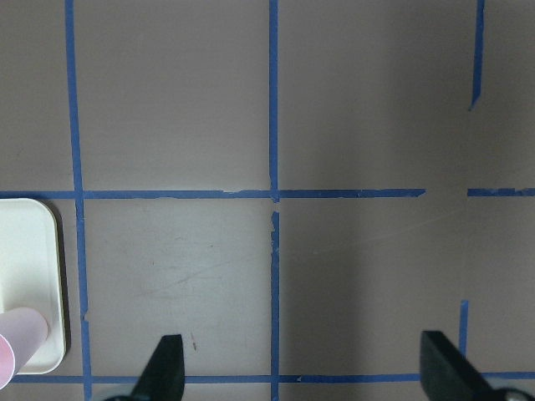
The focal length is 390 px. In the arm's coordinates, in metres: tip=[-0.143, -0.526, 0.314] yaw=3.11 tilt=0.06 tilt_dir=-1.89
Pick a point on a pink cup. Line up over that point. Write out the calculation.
Pink cup: pixel (22, 326)
Going straight down, the gripper lands at: (277, 234)
Gap right in the picture ≈ -0.295 m
Gap up in the picture ≈ -0.092 m
Picture right, in the arm's axes = (cos(yaw), sin(yaw)) = (cos(3.11), sin(3.11)) = (-1.000, 0.032)
Picture up, in the arm's axes = (-sin(yaw), cos(yaw)) = (-0.032, -1.000)
Move = gap right × picture right + gap up × picture up = -0.295 × (-1.000, 0.032) + (-0.092) × (-0.032, -1.000) = (0.298, 0.083) m
Goal = tip + move = (-0.143, -0.526) + (0.298, 0.083) = (0.155, -0.443) m
Distance to move = √(0.298² + 0.083²) = 0.309 m
Lined up before moving (within 0.02 m)? 0.309 ≥ 0.02, so no
